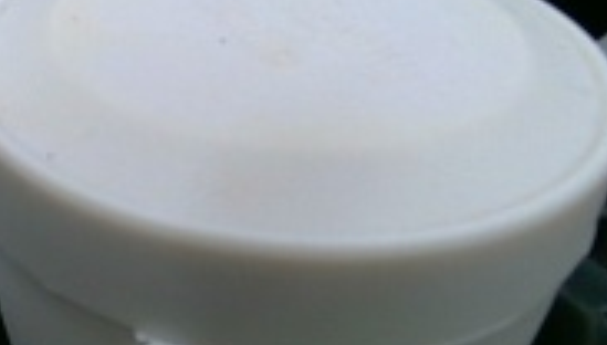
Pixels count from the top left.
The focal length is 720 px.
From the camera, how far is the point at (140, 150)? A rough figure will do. 5 centimeters.
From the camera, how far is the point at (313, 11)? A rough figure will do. 7 centimeters.
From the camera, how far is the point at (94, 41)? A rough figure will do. 7 centimeters.
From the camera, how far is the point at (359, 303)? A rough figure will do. 5 centimeters.
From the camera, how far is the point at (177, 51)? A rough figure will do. 7 centimeters.
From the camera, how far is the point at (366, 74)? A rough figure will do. 7 centimeters.
